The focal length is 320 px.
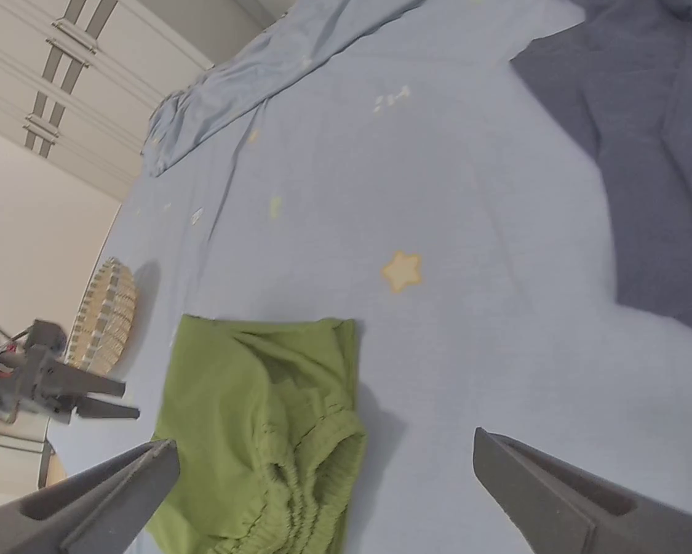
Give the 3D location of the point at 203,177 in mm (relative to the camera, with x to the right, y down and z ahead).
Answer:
(-304, -216, 627)

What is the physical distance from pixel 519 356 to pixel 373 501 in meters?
0.140

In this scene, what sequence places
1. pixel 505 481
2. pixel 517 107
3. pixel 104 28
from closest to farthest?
pixel 505 481 → pixel 517 107 → pixel 104 28

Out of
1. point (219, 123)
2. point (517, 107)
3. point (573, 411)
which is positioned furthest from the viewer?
point (219, 123)

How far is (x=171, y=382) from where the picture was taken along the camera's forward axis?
0.306 meters

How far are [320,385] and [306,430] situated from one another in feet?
0.132

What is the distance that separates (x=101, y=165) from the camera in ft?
5.435

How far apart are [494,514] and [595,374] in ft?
0.331

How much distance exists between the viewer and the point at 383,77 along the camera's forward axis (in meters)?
0.397

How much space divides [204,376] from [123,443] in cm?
31.1

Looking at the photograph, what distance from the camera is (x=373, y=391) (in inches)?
9.13

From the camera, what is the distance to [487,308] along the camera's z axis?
0.211 meters

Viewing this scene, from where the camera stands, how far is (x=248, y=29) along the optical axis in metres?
1.264

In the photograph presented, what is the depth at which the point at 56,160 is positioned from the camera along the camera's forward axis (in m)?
1.593

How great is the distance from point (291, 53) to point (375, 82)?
0.279 m

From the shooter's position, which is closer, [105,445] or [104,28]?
[105,445]

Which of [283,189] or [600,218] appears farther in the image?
[283,189]

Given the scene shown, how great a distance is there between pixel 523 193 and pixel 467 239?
0.188 feet

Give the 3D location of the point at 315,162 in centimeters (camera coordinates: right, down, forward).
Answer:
(-3.9, -14.8, 39.9)

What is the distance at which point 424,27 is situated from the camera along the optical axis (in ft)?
1.302

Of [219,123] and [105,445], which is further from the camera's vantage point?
[219,123]

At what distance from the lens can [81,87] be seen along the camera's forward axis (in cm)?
110.2

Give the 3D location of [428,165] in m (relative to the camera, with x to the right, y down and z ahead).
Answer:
(0.079, -0.106, 0.291)
